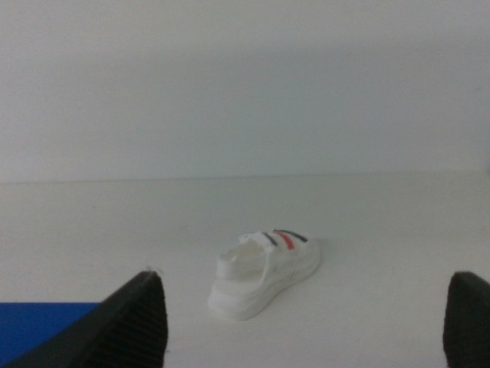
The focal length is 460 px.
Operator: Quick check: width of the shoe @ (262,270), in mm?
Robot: 61 millimeters
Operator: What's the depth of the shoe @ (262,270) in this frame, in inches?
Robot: 16.7 inches
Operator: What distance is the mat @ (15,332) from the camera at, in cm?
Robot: 38.4 centimeters
